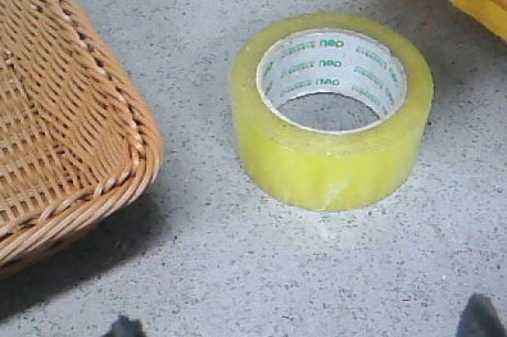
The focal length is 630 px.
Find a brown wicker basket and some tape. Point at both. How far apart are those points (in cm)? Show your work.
Brown wicker basket: pixel (32, 139), depth ≈ 35.3 cm
Tape: pixel (347, 55), depth ≈ 37.9 cm
Gap in the image plane ≈ 18.4 cm
Depth gap = 37.9 - 35.3 = 2.6 cm
Total distance = √(gap in the image plane² + depth gap²) = √(18.4² + 2.6²) = 18.6 cm
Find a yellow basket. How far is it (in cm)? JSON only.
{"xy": [487, 0], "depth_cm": 37.4}
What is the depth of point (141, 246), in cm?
33.2
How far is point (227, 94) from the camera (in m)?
0.401
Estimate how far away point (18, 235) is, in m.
0.255
